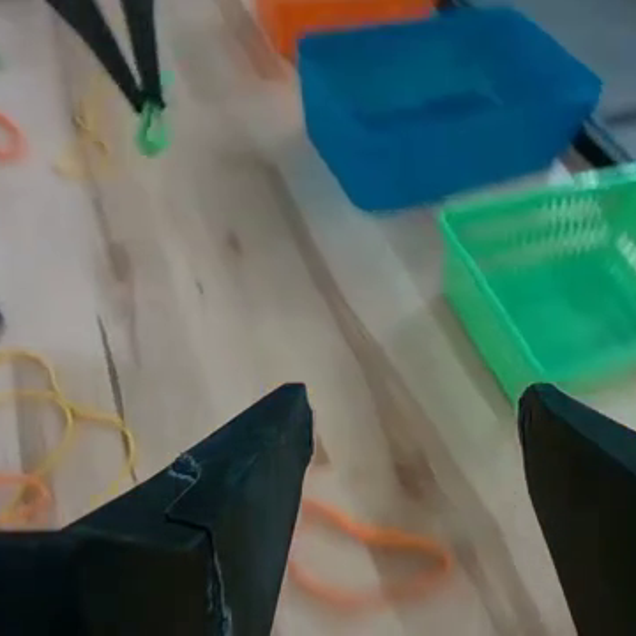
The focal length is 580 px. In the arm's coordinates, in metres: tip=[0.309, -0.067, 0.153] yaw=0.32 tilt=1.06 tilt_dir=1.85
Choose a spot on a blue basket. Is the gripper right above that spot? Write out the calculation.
Blue basket: pixel (449, 98)
Spot straight below the gripper: (362, 612)
Gap right in the image ≈ 0.066 m
Gap up in the image ≈ 0.383 m
Image right, in the arm's axes = (cos(yaw), sin(yaw)) = (cos(0.32), sin(0.32)) = (0.949, 0.315)
Image up, in the arm's axes = (-sin(yaw), cos(yaw)) = (-0.315, 0.949)
Move = gap right * image right + gap up * image up = 0.066 * (0.949, 0.315) + 0.383 * (-0.315, 0.949) = (-0.058, 0.384) m
Target = tip + move = (0.309, -0.067) + (-0.058, 0.384) = (0.251, 0.317) m
Length of the move = sqrt((-0.058)^2 + 0.384^2) = 0.388 m
Lined up (within 0.02 m)? 0.388 >= 0.02, so no
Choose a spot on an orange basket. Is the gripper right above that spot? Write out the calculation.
Orange basket: pixel (285, 25)
Spot straight below the gripper: (362, 612)
Gap right in the image ≈ -0.070 m
Gap up in the image ≈ 0.411 m
Image right, in the arm's axes = (cos(yaw), sin(yaw)) = (cos(0.32), sin(0.32)) = (0.949, 0.315)
Image up, in the arm's axes = (-sin(yaw), cos(yaw)) = (-0.315, 0.949)
Move = gap right * image right + gap up * image up = -0.070 * (0.949, 0.315) + 0.411 * (-0.315, 0.949) = (-0.196, 0.368) m
Target = tip + move = (0.309, -0.067) + (-0.196, 0.368) = (0.113, 0.301) m
Length of the move = sqrt((-0.196)^2 + 0.368^2) = 0.417 m
Lined up (within 0.02 m)? 0.417 >= 0.02, so no
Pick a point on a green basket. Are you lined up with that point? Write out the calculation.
Green basket: pixel (594, 280)
Spot straight below the gripper: (362, 612)
Gap right in the image ≈ 0.144 m
Gap up in the image ≈ 0.192 m
Image right, in the arm's axes = (cos(yaw), sin(yaw)) = (cos(0.32), sin(0.32)) = (0.949, 0.315)
Image up, in the arm's axes = (-sin(yaw), cos(yaw)) = (-0.315, 0.949)
Move = gap right * image right + gap up * image up = 0.144 * (0.949, 0.315) + 0.192 * (-0.315, 0.949) = (0.076, 0.228) m
Target = tip + move = (0.309, -0.067) + (0.076, 0.228) = (0.385, 0.161) m
Length of the move = sqrt(0.076^2 + 0.228^2) = 0.240 m
Lined up (within 0.02 m)? 0.240 >= 0.02, so no
